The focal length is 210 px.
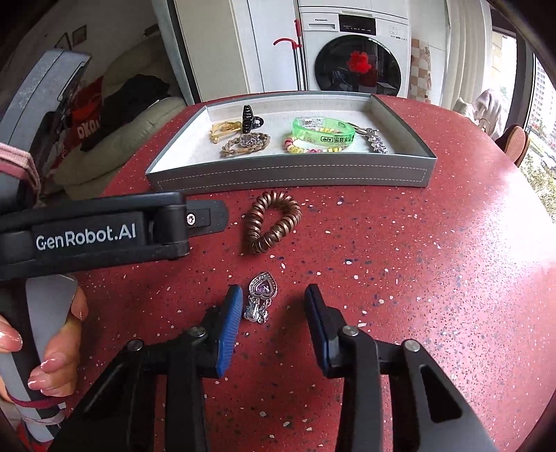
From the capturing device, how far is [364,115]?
27.9 cm

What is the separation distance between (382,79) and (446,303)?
126.0cm

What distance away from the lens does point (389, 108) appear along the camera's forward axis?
0.734ft

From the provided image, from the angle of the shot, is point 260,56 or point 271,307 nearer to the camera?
point 271,307

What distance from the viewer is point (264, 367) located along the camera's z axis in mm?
106

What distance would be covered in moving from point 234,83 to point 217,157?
2.739ft

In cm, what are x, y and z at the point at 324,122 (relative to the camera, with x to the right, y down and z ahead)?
(6.7, -14.6, 23.9)

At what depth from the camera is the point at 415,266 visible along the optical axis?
0.418 feet

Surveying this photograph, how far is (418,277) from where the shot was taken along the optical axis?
0.122 m

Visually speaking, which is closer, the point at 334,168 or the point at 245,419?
the point at 245,419

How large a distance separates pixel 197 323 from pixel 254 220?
0.084m

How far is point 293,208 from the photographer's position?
161 millimetres

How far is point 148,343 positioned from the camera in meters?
0.119

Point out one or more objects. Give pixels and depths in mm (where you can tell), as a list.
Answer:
- grey tray (288,172): 177 mm
- purple stone (263,286): 132 mm
- copper coil hair tie (271,223)

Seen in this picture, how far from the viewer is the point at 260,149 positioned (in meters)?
0.232

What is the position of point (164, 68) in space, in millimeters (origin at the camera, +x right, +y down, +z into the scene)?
(-673, -1059, 898)

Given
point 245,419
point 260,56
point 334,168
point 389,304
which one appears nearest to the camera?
point 245,419

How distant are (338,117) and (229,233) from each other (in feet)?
0.820
